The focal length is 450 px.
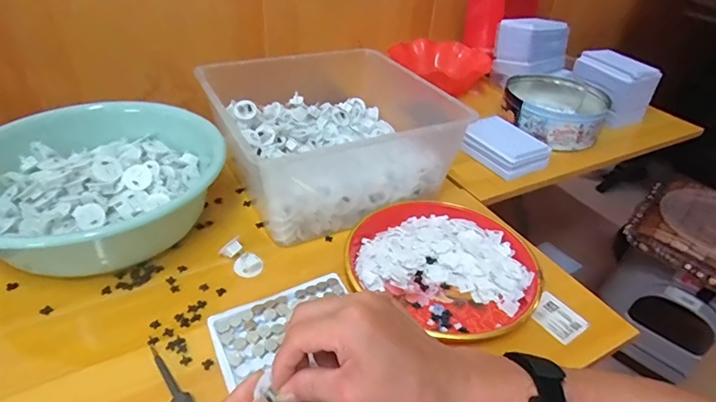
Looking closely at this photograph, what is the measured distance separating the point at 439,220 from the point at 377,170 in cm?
11.4

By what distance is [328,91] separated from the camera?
968 mm

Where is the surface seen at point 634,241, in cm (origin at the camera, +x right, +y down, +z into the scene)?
(53.5, 7.9, 88.1)

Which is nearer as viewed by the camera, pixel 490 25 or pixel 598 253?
pixel 490 25

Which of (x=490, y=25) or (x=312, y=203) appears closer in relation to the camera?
(x=312, y=203)

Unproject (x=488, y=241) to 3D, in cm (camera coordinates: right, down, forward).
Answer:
(16.4, 5.1, 57.1)

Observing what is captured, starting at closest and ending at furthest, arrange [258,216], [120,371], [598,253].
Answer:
[120,371], [258,216], [598,253]

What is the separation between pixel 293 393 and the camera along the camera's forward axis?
31.4 centimetres

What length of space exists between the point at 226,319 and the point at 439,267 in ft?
0.83

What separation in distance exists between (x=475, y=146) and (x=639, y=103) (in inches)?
15.37

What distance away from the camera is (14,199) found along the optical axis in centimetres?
53.2

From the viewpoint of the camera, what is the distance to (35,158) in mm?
576

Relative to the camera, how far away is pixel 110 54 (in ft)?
2.91

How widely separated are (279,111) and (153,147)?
0.19 m

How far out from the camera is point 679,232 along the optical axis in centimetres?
84.2

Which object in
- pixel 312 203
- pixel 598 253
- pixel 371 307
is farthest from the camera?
pixel 598 253

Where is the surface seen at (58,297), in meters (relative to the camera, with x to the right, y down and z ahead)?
(-0.314, 0.102, 0.477)

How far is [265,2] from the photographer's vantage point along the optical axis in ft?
3.14

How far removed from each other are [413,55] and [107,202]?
715 millimetres

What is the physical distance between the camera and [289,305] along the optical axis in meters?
0.43

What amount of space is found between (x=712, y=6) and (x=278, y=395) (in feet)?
5.72

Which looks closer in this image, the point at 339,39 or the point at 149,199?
the point at 149,199

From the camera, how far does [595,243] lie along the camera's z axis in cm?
151.9
